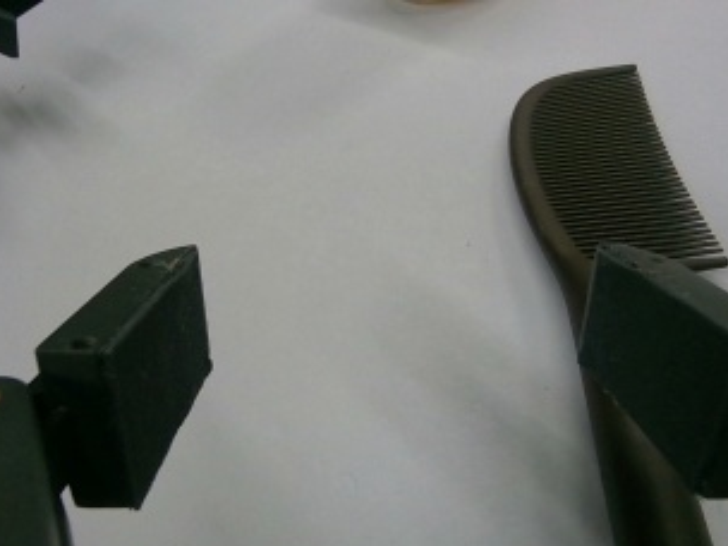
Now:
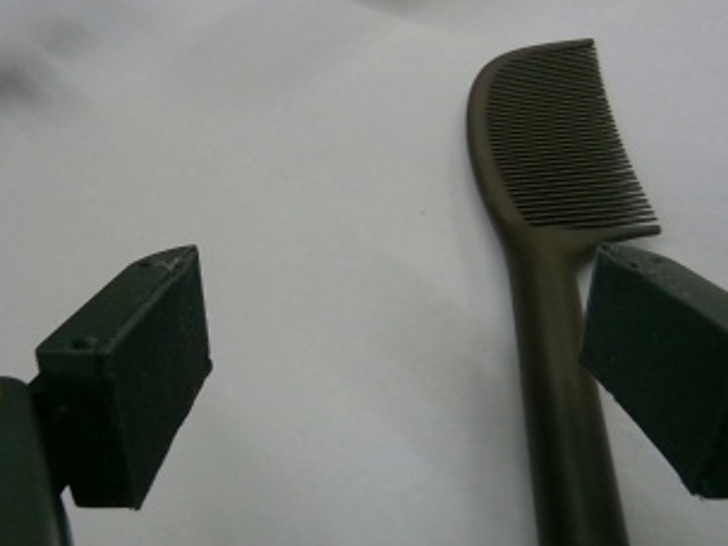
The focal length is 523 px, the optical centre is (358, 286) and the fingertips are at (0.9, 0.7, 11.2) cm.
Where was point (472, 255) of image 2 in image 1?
[524, 286]
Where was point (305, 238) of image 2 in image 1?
[343, 268]
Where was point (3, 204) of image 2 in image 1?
[32, 235]
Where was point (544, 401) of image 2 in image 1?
[617, 436]
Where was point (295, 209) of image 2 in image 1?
[332, 239]
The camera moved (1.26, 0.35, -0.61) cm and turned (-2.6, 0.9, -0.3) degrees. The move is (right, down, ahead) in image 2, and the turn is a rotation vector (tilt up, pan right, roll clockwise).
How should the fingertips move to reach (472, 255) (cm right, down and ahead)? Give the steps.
Same point in image 1: (524, 286)
Lens distortion: small
Without the rotation = (524, 286) rotated by (2.6, -0.9, 0.3) degrees = (515, 263)
Parallax in x = 515 - 472 = 43 px
Pixels from centre = 515 - 358 = 157 px
Depth = (focal length × move right - pixels from centre × move ahead) / parallax = (523 × 1.26 - 157 × (-0.61)) / 43 = (658.98 - (-95.77)) / 43 = 754.75 / 43 = 17.6 cm
Right of the camera = (x - centre x) × depth / focal length = (472 - 358) × 17.6 / 523 = 3.8 cm
Down from the camera = (y - centre y) × depth / focal length = (255 - 286) × 17.6 / 523 = -1.0 cm
From the fingertips = (right, down, depth) - fingertips = (3.8, -1.0, 17.6) - (0.9, 0.7, 11.2) = (2.9, -1.7, 6.4) cm
Would the fingertips close on that exact spot? no
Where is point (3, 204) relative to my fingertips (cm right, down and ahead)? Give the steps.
Same point in image 1: (32, 235)
Lens distortion: small
Without the rotation = (32, 235) rotated by (2.6, -0.9, 0.3) degrees = (19, 209)
Parallax in x = 19 - 3 = 16 px
Pixels from centre = 19 - 358 = -339 px
Depth = (focal length × move right - pixels from centre × move ahead) / parallax = (523 × 1.26 - (-339) × (-0.61)) / 16 = (658.98 - 206.79) / 16 = 452.19 / 16 = 28.3 cm
Right of the camera ≈ -19.5 cm
Down from the camera ≈ -4.5 cm
From the fingertips = (right, down, depth) - fingertips = (-19.5, -4.5, 28.3) - (0.9, 0.7, 11.2) = (-20.4, -5.2, 17.1) cm
Would the fingertips close on that exact spot? no
